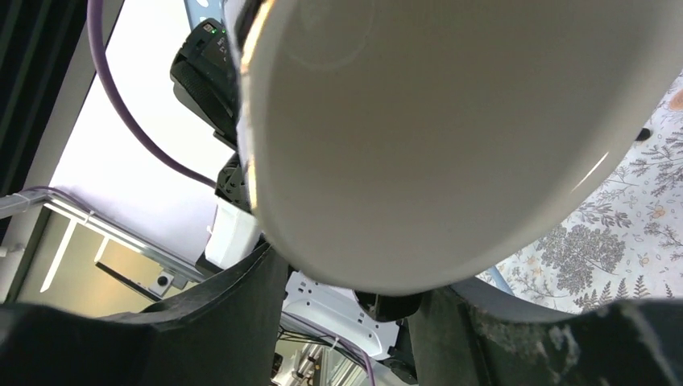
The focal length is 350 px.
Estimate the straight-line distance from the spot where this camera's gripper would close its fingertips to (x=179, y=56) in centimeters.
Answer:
18.1

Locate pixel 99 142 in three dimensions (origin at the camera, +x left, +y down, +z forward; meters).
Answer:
(0.624, -0.138, 0.877)

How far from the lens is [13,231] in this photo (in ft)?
4.920

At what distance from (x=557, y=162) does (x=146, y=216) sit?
987mm

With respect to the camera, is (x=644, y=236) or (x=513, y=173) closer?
(x=513, y=173)

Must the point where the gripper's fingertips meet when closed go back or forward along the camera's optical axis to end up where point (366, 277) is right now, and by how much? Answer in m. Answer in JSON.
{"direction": "back", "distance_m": 0.067}

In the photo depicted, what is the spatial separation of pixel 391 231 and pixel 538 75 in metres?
0.051

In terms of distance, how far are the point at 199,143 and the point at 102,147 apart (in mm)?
265

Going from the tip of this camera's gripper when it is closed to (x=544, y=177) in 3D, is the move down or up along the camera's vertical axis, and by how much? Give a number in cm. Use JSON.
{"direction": "up", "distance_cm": 2.3}

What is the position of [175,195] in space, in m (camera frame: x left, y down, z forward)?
(0.434, -0.003, 0.892)

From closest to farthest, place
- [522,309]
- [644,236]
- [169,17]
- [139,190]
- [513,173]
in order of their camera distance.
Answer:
1. [522,309]
2. [513,173]
3. [644,236]
4. [169,17]
5. [139,190]

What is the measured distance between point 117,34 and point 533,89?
1.018 m

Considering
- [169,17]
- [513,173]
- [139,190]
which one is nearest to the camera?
[513,173]

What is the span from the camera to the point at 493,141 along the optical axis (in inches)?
3.56

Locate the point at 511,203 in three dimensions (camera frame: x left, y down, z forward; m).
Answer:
(-0.042, 0.002, 0.087)

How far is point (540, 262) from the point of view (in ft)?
1.843

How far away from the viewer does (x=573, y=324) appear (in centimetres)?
3.8

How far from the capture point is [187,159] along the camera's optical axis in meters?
0.846

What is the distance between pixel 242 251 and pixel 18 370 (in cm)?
40.9

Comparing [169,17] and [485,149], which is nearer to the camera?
[485,149]

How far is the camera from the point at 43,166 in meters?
1.550

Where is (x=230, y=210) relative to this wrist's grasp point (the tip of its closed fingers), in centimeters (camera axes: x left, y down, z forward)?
(11.4, -0.5, 20.0)

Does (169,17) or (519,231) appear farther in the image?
(169,17)

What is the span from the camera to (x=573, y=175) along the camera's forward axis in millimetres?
83

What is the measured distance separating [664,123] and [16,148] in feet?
6.901

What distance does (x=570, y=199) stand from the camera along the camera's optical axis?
8.3cm

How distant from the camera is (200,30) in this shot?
0.783 feet
